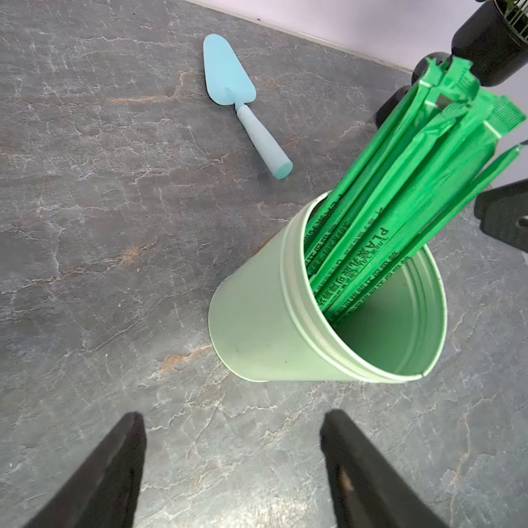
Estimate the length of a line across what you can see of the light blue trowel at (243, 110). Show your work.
Physical size ≈ 19.9 cm
Opposite edges: (203, 43), (283, 178)
Size in the image = √((283 − 203)² + (178 − 43)²) = 157 px
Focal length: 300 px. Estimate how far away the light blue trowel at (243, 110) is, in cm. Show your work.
Depth = focal length × physical size ÷ size in the image = 300 × 19.9 ÷ 157 = 38.0 cm
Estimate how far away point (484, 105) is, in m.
0.118
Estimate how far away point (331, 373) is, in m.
0.165
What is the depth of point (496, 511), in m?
0.336
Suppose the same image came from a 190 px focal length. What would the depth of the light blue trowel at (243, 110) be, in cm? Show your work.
Depth = focal length × physical size ÷ size in the image = 190 × 19.9 ÷ 157 = 24.1 cm
